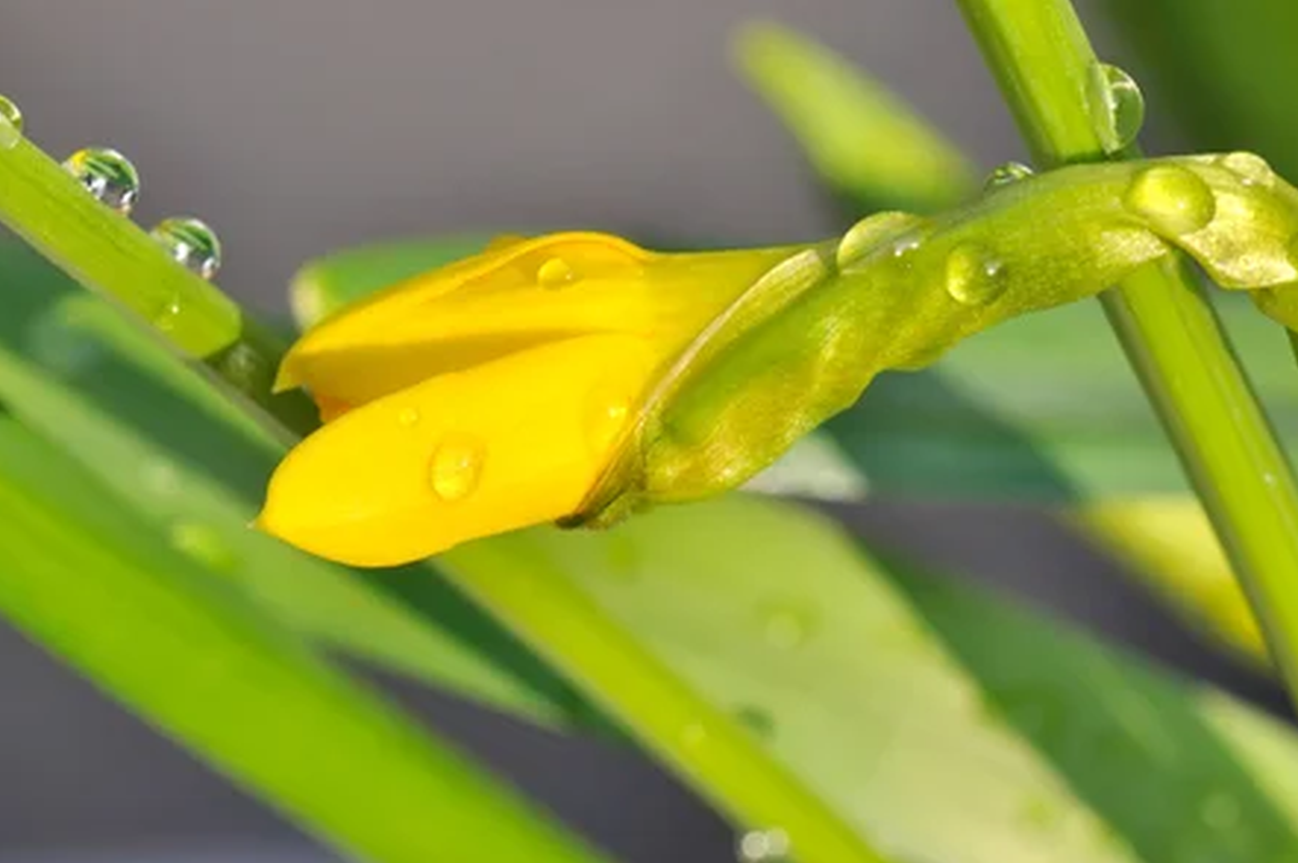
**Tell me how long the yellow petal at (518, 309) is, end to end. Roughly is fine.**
25 millimetres

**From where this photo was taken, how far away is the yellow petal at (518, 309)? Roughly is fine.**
117 millimetres

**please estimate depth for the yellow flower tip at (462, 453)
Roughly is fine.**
112 millimetres

